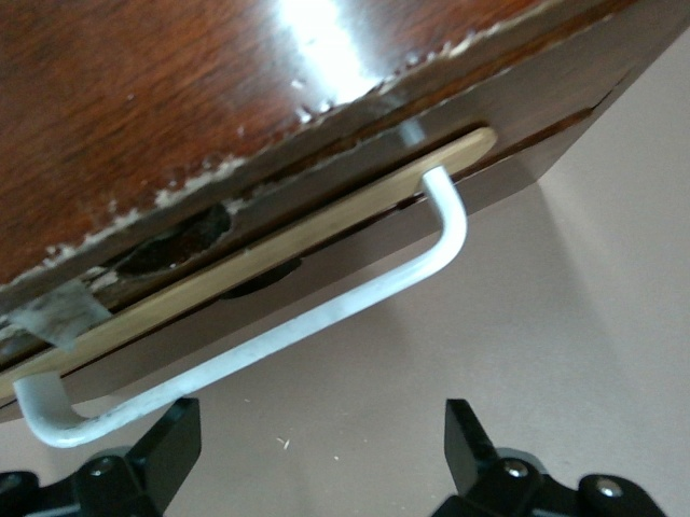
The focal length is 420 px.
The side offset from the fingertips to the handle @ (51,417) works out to 90 millimeters left.
